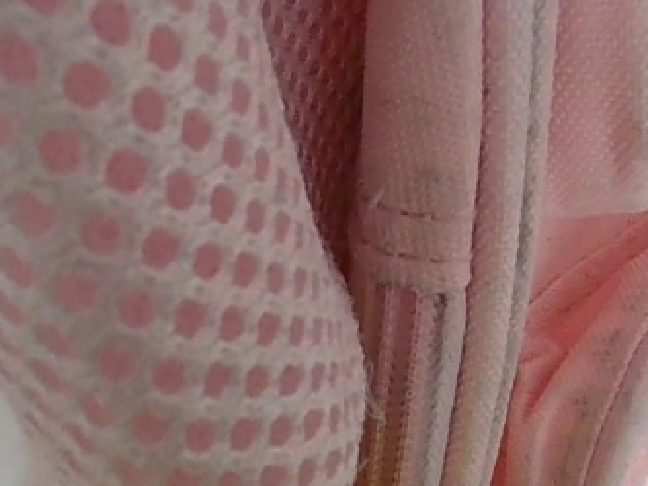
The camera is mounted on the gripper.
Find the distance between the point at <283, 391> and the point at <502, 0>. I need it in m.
0.046 meters.
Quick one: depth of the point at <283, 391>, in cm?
5.6 centimeters.
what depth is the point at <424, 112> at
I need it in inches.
3.1 inches.
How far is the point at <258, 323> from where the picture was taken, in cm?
5.4 centimeters.
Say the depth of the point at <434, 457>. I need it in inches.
3.6 inches.
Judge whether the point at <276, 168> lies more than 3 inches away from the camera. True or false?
False.
